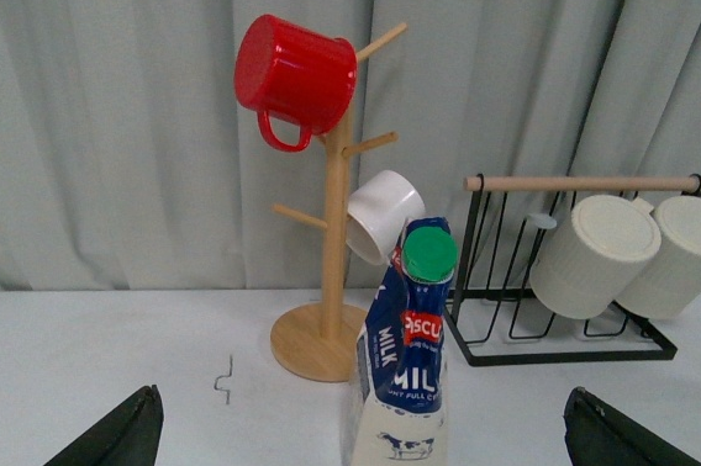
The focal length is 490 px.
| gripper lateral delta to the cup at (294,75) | left 1.9 centimeters |
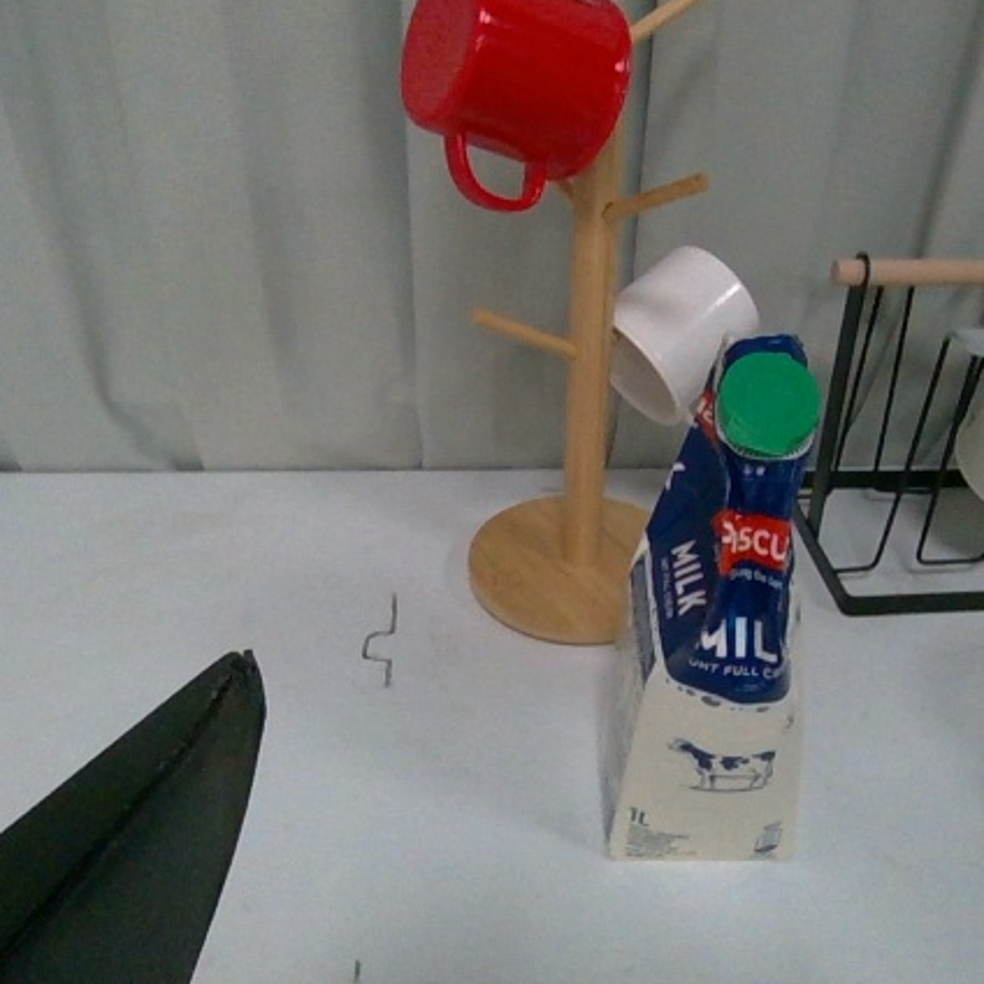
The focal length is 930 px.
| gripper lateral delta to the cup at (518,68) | left 1.6 centimeters |
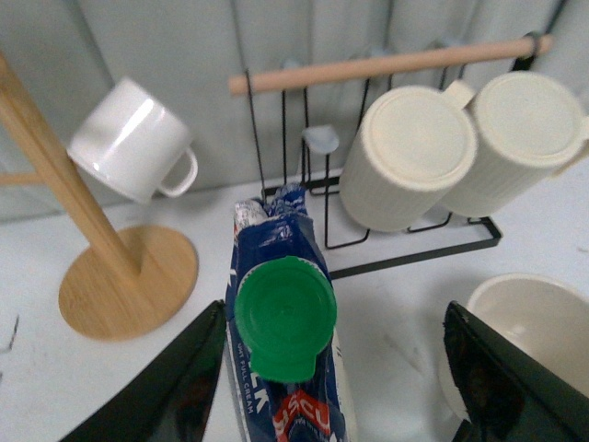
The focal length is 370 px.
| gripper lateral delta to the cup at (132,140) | left 11.8 centimeters |
